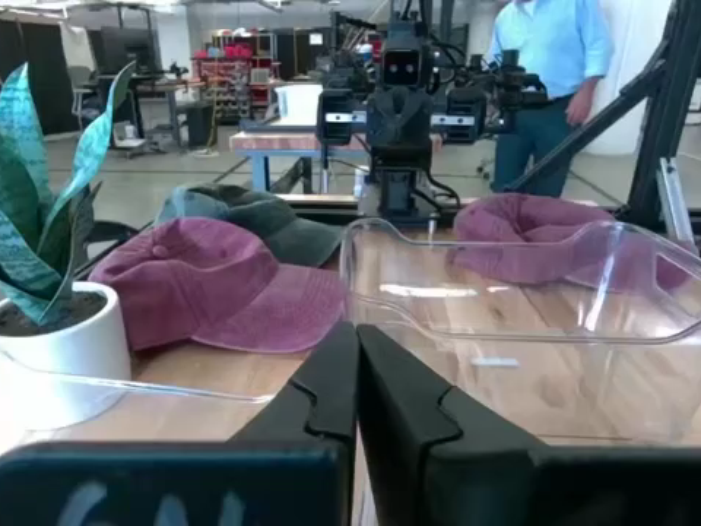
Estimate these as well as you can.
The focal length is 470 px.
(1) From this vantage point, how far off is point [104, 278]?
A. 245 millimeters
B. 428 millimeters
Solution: B
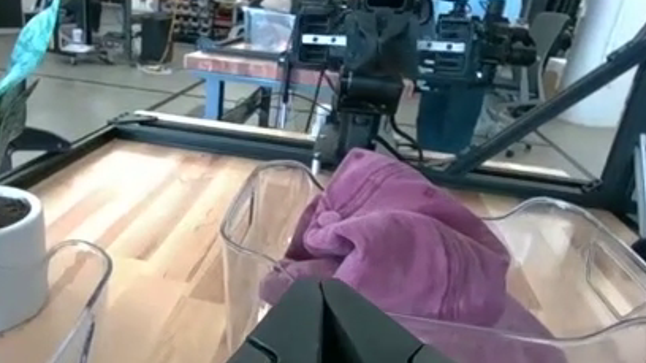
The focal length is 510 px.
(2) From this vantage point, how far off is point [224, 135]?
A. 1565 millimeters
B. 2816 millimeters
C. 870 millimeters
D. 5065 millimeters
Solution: C
